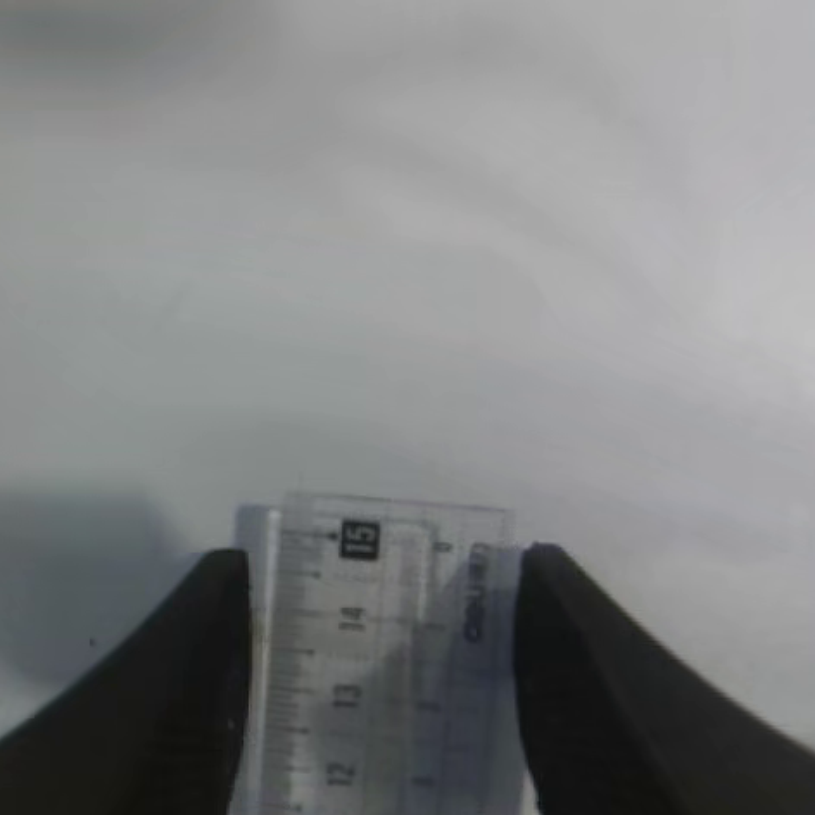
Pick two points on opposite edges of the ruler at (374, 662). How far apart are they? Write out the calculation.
Physical size ≈ 3.4 cm
Endpoints: (254, 662), (510, 662)
Size in pixels = 510 − 254 = 256 px
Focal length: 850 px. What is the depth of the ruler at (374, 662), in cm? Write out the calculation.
Distance = focal length × physical size ÷ size in pixels = 850 × 3.4 ÷ 256 = 11.3 cm
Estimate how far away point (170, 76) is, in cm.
13.1
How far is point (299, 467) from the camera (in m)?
0.125
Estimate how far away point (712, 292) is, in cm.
12.2
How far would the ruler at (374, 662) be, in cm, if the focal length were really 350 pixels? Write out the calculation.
Distance = focal length × physical size ÷ size in pixels = 350 × 3.4 ÷ 256 = 4.6 cm
